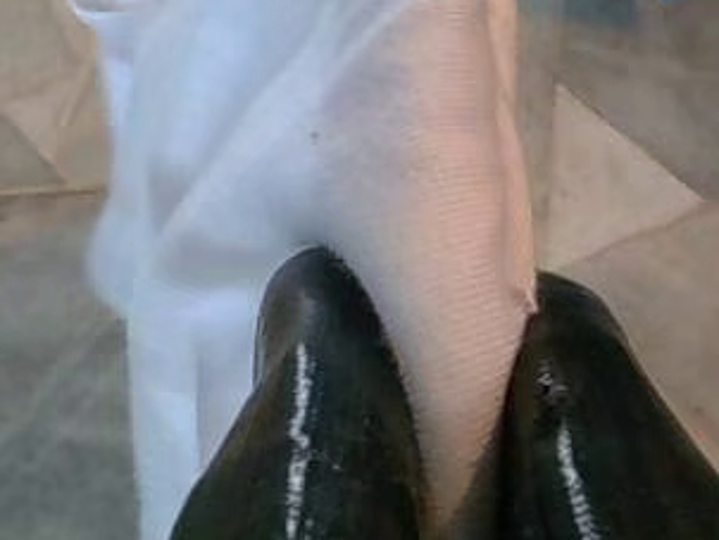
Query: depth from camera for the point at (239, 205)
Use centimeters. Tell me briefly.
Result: Relative to the camera, the point at (239, 205) sits at a depth of 11.4 cm.
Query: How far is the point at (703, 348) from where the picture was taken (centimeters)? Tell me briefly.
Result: The point at (703, 348) is at a depth of 82.4 cm.
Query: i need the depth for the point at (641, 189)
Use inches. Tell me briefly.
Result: The z-distance from the camera to the point at (641, 189) is 34.1 in.
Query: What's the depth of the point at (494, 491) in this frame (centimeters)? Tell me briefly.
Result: Relative to the camera, the point at (494, 491) sits at a depth of 7.0 cm.
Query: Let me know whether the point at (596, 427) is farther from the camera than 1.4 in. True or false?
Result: true
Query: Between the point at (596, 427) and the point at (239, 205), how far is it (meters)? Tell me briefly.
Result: Taking depth into account, the point at (239, 205) and the point at (596, 427) are 0.060 m apart.
